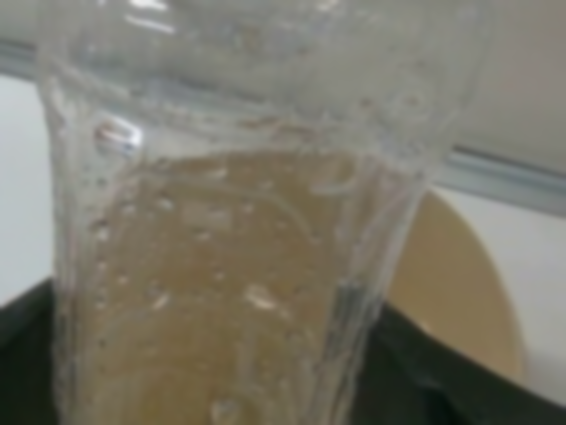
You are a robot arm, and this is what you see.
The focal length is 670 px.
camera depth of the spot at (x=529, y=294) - 0.559 meters.
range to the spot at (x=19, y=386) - 0.107 meters.
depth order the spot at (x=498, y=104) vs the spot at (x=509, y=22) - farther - The spot at (x=498, y=104).
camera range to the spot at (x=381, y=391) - 0.110 meters.
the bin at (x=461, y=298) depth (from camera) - 0.346 meters.
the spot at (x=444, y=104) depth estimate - 0.572 meters.
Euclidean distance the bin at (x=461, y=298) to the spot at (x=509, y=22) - 0.246 meters.
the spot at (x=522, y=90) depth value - 0.547 meters.
